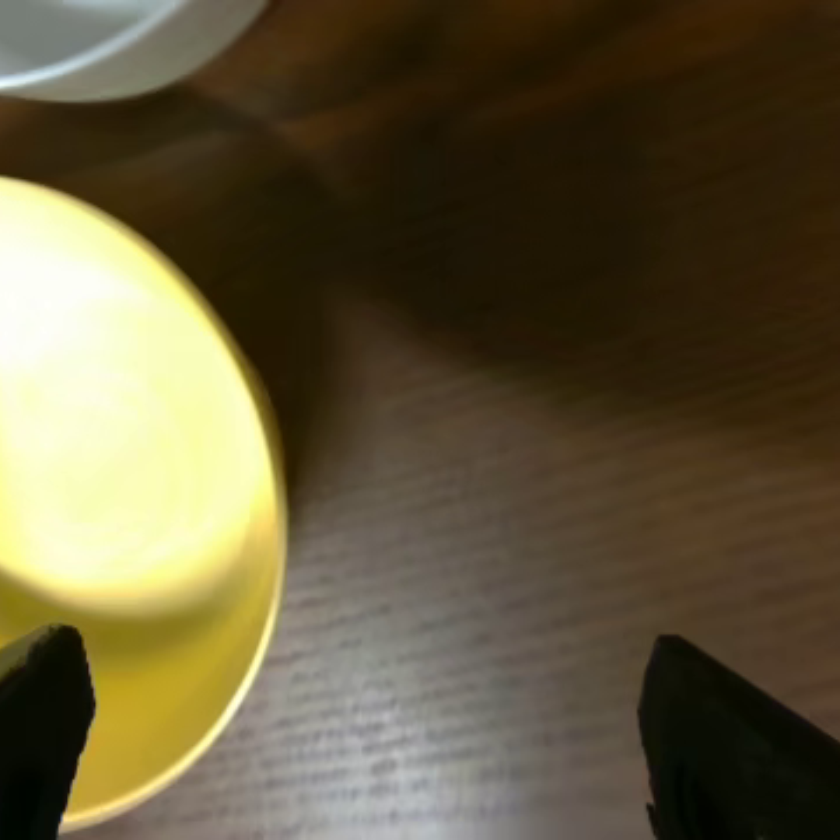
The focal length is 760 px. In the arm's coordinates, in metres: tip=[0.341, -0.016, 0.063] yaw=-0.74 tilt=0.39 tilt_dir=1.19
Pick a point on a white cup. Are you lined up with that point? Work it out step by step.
White cup: pixel (64, 68)
Spot straight below the gripper: (403, 551)
Gap right in the image ≈ -0.055 m
Gap up in the image ≈ 0.092 m
Image right, in the arm's axes = (cos(yaw), sin(yaw)) = (cos(-0.74), sin(-0.74)) = (0.738, -0.674)
Image up, in the arm's axes = (-sin(yaw), cos(yaw)) = (0.674, 0.738)
Move = gap right × image right + gap up × image up = -0.055 × (0.738, -0.674) + 0.092 × (0.674, 0.738) = (0.021, 0.105) m
New position = tip + move = (0.341, -0.016) + (0.021, 0.105) = (0.362, 0.089) m
Distance to move = √(0.021² + 0.105²) = 0.107 m
Lined up (within 0.02 m)? 0.107 ≥ 0.02, so no
